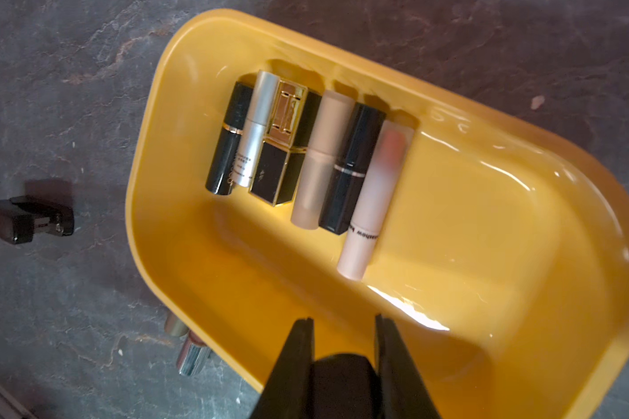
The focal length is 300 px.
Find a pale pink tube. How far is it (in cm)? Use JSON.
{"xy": [394, 138], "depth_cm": 17.3}
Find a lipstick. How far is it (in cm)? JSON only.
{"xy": [219, 185], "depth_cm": 22.2}
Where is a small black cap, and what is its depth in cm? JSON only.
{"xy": [243, 90], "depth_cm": 21.0}
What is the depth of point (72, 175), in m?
0.331
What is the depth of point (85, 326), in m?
0.334
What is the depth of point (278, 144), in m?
0.194
